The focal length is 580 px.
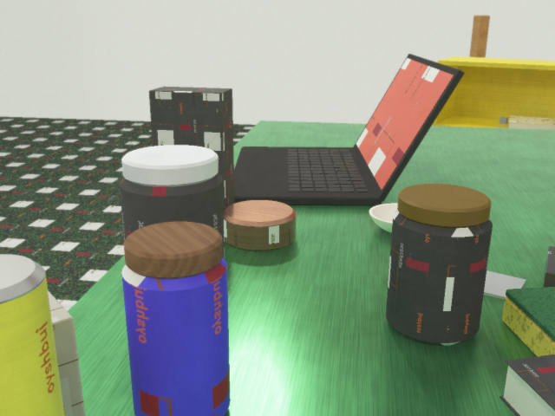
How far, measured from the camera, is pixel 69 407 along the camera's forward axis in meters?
0.345

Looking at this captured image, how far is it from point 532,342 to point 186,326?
0.278 metres

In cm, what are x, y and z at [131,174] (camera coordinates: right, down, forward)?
(-10.1, -2.3, 40.1)

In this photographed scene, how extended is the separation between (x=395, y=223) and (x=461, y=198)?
2.09 inches

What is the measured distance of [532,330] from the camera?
1.469ft

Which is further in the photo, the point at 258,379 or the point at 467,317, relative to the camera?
the point at 467,317

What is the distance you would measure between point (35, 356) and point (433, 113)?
60.4 centimetres

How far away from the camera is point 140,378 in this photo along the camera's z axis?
348 millimetres

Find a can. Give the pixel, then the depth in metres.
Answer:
[259, 225], 0.626 metres

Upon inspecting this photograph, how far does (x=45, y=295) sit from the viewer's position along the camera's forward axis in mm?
276

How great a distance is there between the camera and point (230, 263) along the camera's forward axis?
0.608 meters

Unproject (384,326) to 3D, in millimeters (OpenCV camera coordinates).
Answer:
(90, 99, 488)

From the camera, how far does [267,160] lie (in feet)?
3.224

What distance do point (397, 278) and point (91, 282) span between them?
5.979 feet

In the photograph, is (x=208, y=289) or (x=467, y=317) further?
(x=467, y=317)

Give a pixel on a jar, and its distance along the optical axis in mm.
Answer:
[177,320], 328 mm

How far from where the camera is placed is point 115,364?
0.434 metres

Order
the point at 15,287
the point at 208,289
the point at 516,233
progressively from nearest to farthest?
the point at 15,287 → the point at 208,289 → the point at 516,233

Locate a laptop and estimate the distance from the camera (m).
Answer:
[361, 163], 0.969 m

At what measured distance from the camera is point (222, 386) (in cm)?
36.2
